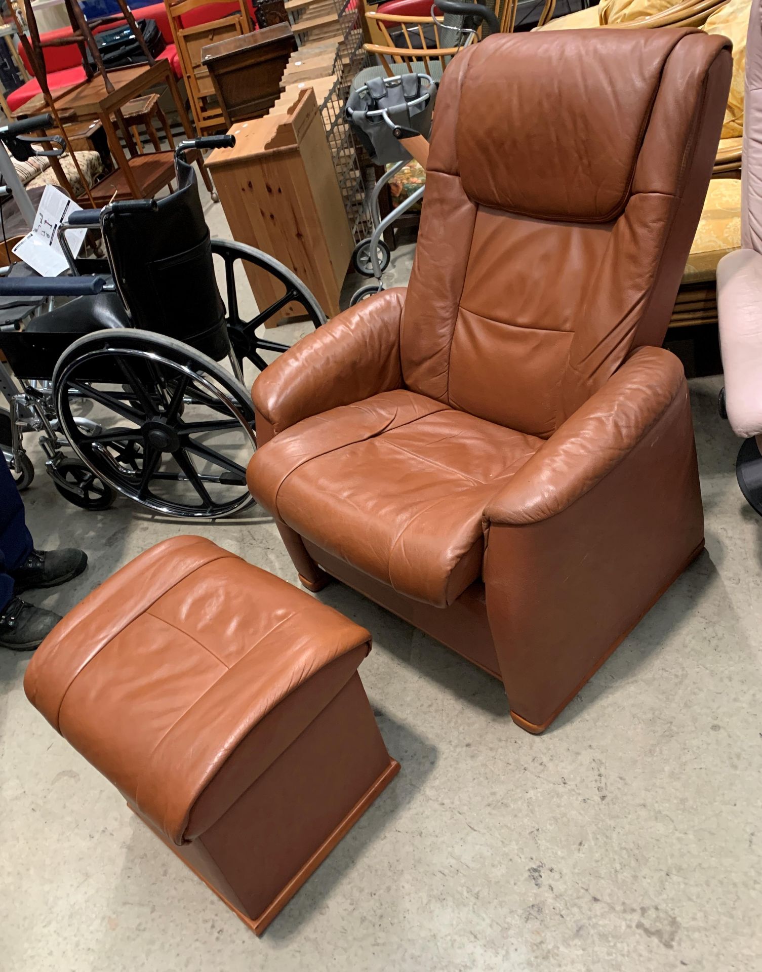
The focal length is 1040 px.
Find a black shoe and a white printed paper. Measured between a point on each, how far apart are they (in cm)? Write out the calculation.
Black shoe: pixel (48, 569), depth ≈ 248.0 cm
White printed paper: pixel (48, 234), depth ≈ 249.9 cm
Offset across the image ≈ 80.0 cm
Depth offset = 249.9 - 248.0 = 1.9 cm
Distance = √(offset across the image² + depth offset²) = √(80.0² + 1.9²) = 80.0 cm
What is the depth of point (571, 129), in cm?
189.3
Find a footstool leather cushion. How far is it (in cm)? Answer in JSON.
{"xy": [199, 688], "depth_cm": 172.5}
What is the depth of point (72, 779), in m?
2.10
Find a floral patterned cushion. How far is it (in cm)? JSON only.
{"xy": [715, 231], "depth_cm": 238.9}
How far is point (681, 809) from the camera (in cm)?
183.1
